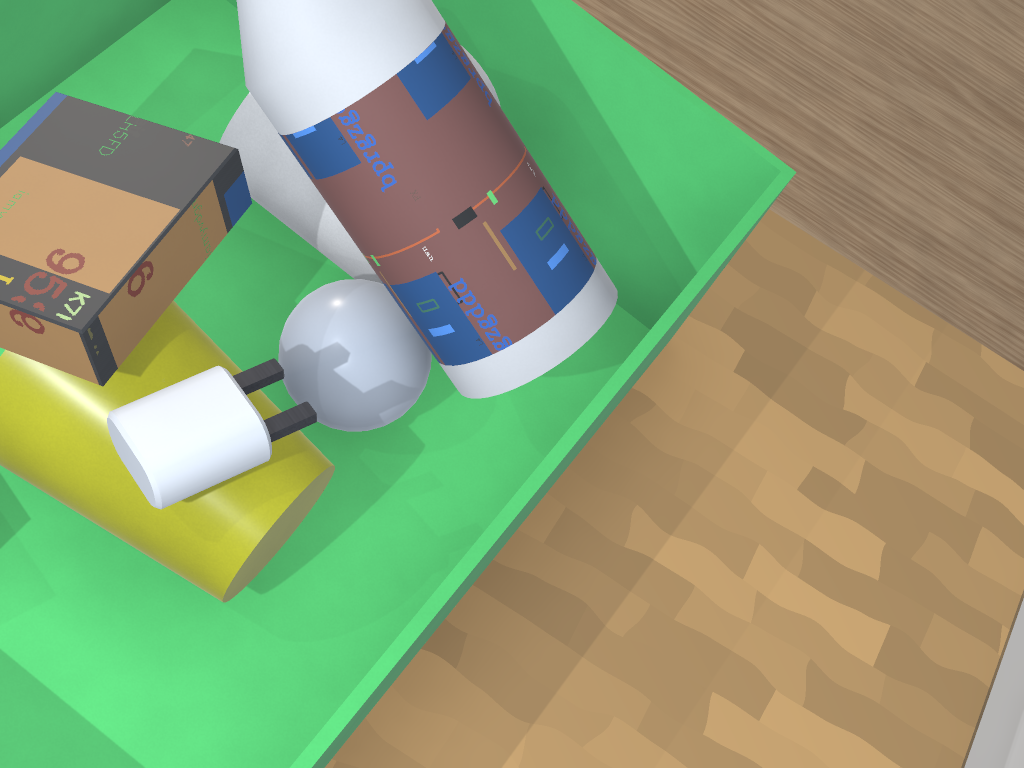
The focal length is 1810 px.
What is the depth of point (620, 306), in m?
0.764
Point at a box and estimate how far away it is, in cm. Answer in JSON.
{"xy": [104, 230], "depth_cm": 56.1}
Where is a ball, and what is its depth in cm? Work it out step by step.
Position in the image: (353, 356)
Edges: (306, 296), (393, 420)
Span in pixels = √((393 − 306)² + (420 − 296)²) = 151 px
Real span ≈ 5.5 cm
Distance = focal length × real span / span in pixels = 1810 × 5.5 / 151 = 65.9 cm
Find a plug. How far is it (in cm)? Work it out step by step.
Position in the image: (200, 432)
Edges: (191, 377), (235, 474)
Span in pixels = √((235 − 191)² + (474 − 377)²) = 107 px
Real span ≈ 3.5 cm
Distance = focal length × real span / span in pixels = 1810 × 3.5 / 107 = 59.2 cm
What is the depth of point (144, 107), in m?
0.736
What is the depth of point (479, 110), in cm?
60.2
